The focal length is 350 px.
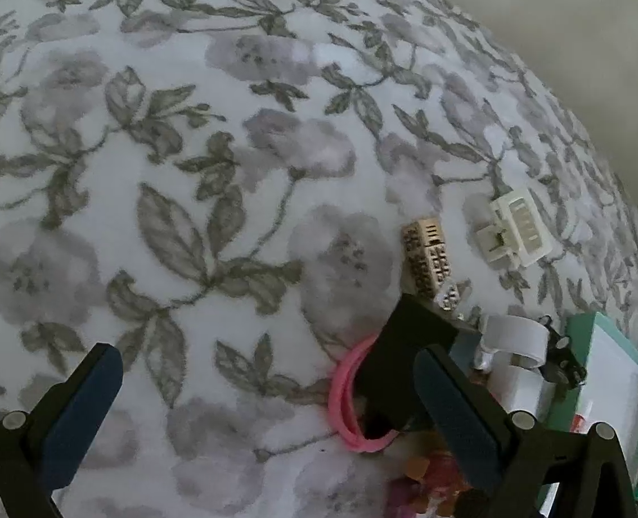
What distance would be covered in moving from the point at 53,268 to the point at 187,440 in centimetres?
10.7

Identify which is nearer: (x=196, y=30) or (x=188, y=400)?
(x=188, y=400)

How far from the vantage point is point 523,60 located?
33.3cm

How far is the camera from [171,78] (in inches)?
6.90

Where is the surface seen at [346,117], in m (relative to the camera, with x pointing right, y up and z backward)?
(0.020, 0.091, -0.210)

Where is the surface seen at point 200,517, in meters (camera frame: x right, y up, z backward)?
(-0.053, -0.129, -0.129)

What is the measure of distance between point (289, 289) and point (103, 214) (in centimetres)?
10.2

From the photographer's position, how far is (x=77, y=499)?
0.109 meters

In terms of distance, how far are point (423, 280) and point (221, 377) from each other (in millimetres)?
118

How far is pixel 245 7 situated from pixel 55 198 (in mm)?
199

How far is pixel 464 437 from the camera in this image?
3.01 inches

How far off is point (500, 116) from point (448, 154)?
0.341 ft

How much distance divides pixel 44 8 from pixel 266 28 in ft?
0.635

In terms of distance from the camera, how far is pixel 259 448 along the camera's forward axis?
0.148 m

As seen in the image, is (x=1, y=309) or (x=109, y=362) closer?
(x=109, y=362)

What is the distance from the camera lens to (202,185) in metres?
0.168

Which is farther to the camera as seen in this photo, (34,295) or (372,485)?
(372,485)

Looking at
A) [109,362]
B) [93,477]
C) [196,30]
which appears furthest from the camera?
[196,30]

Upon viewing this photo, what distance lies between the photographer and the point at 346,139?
0.205 m

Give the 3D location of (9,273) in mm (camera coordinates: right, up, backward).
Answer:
(-154, -9, -123)

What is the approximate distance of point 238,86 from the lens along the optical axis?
0.623 feet

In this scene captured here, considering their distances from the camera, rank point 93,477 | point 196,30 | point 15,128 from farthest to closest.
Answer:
1. point 196,30
2. point 15,128
3. point 93,477

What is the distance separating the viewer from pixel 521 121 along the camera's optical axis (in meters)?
0.284
